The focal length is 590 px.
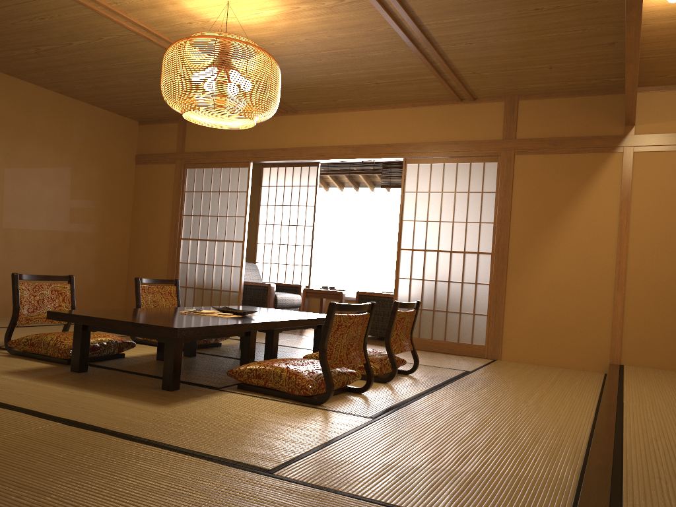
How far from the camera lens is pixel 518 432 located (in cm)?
279

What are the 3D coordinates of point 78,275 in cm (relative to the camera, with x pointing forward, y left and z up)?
(695, 308, -12)

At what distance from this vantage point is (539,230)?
5393 millimetres

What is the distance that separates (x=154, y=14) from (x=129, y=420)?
311cm

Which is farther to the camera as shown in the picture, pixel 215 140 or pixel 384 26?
pixel 215 140

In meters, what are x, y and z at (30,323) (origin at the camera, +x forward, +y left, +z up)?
(4.08, 2.14, -0.40)

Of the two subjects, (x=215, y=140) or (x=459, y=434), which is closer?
(x=459, y=434)

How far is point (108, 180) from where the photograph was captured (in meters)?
7.27

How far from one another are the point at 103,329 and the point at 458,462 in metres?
2.20

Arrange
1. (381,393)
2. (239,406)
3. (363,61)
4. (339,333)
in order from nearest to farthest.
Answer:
(239,406)
(339,333)
(381,393)
(363,61)

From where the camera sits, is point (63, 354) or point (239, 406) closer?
point (239, 406)

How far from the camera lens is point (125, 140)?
747 cm

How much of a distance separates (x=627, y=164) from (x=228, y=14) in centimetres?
354

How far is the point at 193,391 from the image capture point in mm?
3194

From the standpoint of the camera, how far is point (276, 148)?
668 cm

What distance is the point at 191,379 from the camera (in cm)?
350

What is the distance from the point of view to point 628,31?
329cm

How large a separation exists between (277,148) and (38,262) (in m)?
2.93

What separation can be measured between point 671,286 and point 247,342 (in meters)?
3.57

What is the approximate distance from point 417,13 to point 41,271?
16.2 feet

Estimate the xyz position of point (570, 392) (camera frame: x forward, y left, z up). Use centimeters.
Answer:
(402, -159, -87)

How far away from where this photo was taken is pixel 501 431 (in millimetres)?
2789

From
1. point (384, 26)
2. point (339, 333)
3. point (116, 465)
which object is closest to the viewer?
point (116, 465)
